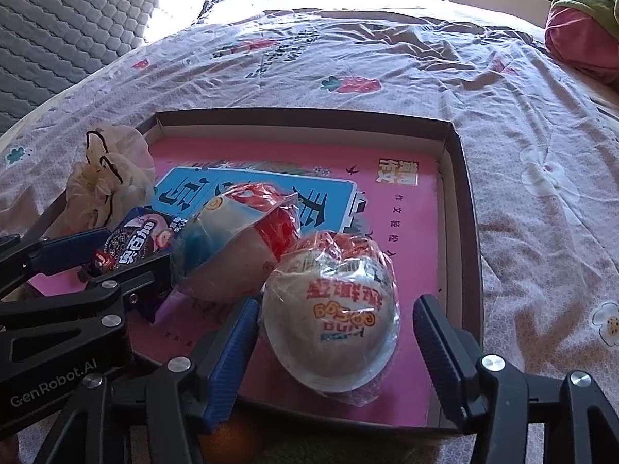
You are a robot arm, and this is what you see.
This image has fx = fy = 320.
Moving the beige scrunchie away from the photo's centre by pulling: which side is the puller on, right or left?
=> left
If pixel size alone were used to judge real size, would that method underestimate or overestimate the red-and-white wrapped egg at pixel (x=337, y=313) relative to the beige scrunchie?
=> overestimate
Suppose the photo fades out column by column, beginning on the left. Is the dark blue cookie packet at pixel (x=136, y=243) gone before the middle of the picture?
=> yes
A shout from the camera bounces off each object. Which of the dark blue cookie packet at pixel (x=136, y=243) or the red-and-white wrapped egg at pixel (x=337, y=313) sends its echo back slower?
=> the dark blue cookie packet
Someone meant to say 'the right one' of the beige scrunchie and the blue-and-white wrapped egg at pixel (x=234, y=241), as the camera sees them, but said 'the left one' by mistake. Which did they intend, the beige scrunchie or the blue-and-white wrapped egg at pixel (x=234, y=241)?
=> the blue-and-white wrapped egg
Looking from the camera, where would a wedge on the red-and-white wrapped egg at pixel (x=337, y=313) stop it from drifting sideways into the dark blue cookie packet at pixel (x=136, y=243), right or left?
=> left
